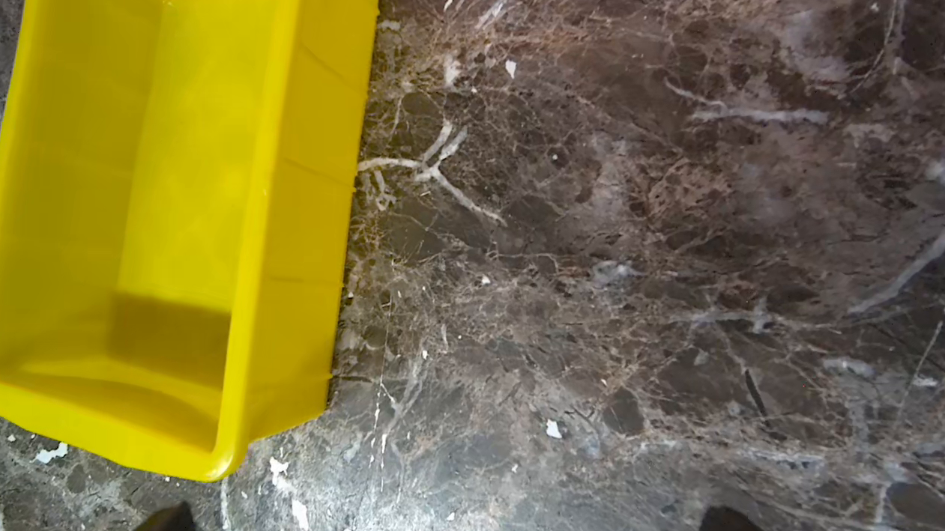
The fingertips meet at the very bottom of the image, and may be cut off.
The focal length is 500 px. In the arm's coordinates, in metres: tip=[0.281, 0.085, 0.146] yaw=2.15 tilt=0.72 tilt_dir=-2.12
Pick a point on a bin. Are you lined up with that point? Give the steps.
Bin: at (328, 93)
Going straight down, the gripper lands at: (550, 418)
Error right in the image ≈ -0.087 m
Error up in the image ≈ 0.131 m
Image right, in the arm's axes = (cos(yaw), sin(yaw)) = (cos(2.15), sin(2.15)) = (-0.547, 0.837)
Image up, in the arm's axes = (-sin(yaw), cos(yaw)) = (-0.837, -0.547)
Move = error right × image right + error up × image up = -0.087 × (-0.547, 0.837) + 0.131 × (-0.837, -0.547) = (-0.062, -0.144) m
Goal = tip + move = (0.281, 0.085) + (-0.062, -0.144) = (0.219, -0.059) m
Length of the move = √((-0.062)² + (-0.144)²) = 0.157 m
Lined up (within 0.02 m)? 0.157 ≥ 0.02, so no
